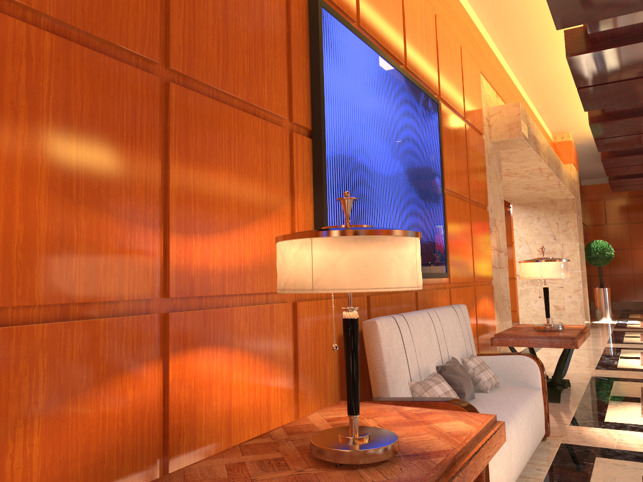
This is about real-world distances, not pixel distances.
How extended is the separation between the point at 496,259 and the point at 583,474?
343cm

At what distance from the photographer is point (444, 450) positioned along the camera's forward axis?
1709mm

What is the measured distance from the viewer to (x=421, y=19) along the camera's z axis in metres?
4.50

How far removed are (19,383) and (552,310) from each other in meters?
12.0

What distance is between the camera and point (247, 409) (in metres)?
2.17

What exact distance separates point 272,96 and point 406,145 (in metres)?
1.54

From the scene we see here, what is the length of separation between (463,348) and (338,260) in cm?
248

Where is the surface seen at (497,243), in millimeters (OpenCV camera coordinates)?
(2064, 287, 6519)

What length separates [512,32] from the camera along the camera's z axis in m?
7.02

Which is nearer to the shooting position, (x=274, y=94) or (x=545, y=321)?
(x=274, y=94)

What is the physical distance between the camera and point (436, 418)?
2.10 metres

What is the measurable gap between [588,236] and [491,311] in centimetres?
1385

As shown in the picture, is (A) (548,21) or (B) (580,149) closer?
(A) (548,21)

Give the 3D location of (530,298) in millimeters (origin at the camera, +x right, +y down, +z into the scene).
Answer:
(4541, 1729, 12066)

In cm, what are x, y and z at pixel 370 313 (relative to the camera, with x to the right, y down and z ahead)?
(29, 55, 323)

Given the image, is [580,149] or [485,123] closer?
[485,123]

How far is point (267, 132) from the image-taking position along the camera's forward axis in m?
2.45

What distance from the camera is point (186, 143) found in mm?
1993

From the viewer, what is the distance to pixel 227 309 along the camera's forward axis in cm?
212

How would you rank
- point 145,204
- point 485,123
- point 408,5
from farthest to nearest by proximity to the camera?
point 485,123, point 408,5, point 145,204

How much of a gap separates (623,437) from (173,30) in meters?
3.88

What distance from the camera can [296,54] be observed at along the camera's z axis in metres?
2.72

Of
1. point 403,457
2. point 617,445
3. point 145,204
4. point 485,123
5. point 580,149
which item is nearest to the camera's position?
point 403,457
